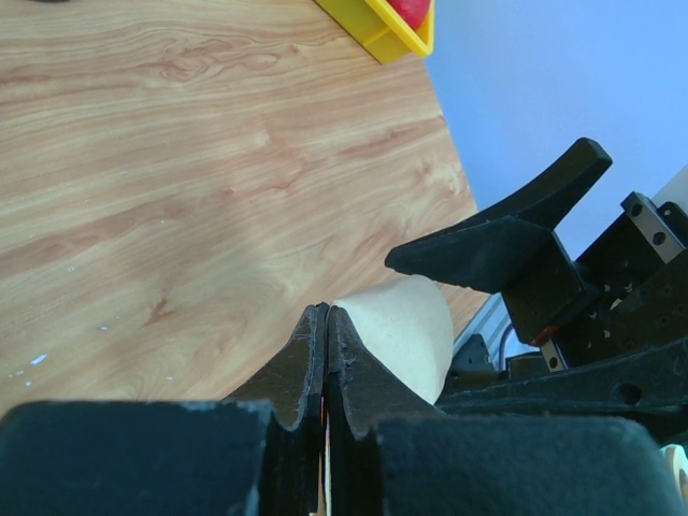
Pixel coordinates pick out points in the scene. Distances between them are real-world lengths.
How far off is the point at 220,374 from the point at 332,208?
197 mm

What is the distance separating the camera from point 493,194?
2.396 ft

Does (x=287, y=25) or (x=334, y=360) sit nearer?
(x=334, y=360)

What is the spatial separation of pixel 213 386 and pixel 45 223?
150 millimetres

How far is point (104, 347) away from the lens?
0.275 meters

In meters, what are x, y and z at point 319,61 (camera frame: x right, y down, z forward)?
(-0.026, -0.203, 0.482)

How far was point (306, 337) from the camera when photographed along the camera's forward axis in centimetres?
11.3

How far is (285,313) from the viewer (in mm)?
385

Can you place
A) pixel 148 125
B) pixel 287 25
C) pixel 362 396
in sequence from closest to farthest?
pixel 362 396 → pixel 148 125 → pixel 287 25

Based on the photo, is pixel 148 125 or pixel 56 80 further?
pixel 148 125

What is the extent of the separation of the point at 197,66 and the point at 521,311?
30.1 cm

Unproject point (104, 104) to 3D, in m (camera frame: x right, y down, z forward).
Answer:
(-0.159, -0.102, 0.303)

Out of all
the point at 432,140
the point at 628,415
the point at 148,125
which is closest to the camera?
the point at 628,415

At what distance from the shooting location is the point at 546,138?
2.163 feet

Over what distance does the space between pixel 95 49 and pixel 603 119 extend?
23.39 inches

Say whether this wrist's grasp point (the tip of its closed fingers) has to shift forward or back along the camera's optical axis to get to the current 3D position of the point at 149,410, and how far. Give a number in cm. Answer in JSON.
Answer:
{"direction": "back", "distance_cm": 11.6}

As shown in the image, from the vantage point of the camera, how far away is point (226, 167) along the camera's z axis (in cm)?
36.8

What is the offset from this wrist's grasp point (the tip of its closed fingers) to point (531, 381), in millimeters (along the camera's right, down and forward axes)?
(78, 29, 32)

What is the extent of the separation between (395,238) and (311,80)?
188 millimetres

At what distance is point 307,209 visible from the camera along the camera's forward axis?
0.427 m

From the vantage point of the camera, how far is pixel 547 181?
241 millimetres

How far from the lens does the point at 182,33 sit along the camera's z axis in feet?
1.184

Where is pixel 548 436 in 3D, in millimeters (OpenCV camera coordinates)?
(14, 12, 32)

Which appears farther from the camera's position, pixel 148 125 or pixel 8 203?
pixel 148 125

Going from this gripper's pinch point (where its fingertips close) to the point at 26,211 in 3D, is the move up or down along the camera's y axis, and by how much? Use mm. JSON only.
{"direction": "up", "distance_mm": 46}

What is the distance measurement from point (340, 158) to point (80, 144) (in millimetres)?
252

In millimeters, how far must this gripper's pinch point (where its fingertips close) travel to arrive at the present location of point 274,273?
241
